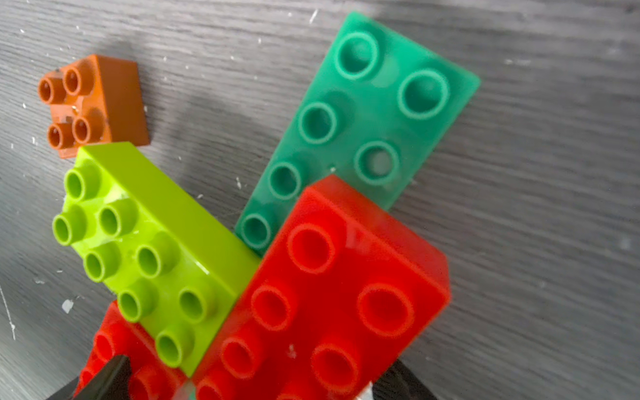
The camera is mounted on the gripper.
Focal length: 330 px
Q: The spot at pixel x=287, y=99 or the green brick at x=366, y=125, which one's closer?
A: The green brick at x=366, y=125 is nearer the lens.
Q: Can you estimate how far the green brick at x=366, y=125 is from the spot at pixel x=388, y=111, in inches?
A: approx 0.2 in
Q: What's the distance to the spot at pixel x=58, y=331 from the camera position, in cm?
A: Estimated at 17.4 cm.
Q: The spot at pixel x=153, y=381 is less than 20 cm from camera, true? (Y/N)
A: Y.
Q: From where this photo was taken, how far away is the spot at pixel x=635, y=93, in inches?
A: About 3.3 in.
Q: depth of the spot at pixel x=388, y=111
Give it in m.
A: 0.077 m.
